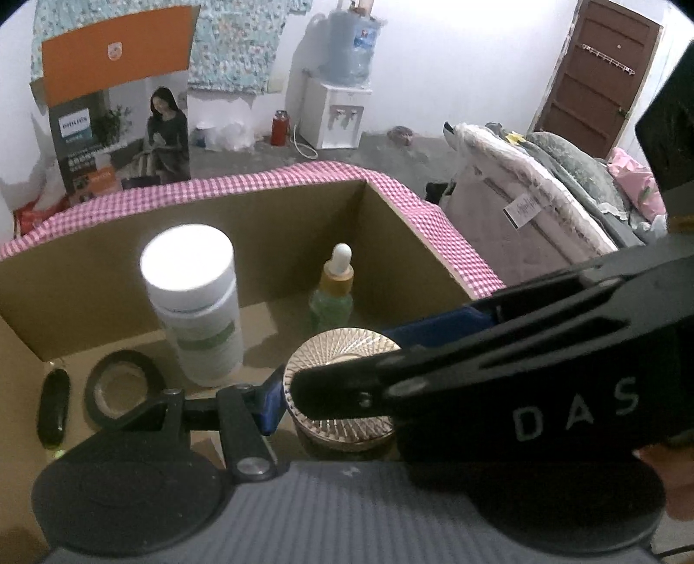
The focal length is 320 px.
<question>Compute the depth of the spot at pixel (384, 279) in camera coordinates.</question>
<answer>Approximately 244 mm</answer>
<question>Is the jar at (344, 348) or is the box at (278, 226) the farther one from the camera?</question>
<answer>The box</answer>
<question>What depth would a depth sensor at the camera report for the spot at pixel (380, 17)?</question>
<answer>Approximately 1141 mm</answer>
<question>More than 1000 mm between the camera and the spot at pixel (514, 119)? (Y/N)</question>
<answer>Y</answer>
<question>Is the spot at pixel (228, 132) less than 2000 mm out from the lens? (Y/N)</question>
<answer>Y</answer>
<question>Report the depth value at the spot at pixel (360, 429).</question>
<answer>Approximately 118 mm</answer>
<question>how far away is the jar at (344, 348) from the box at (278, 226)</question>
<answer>Approximately 120 mm</answer>
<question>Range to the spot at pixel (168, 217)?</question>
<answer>Approximately 172 mm</answer>
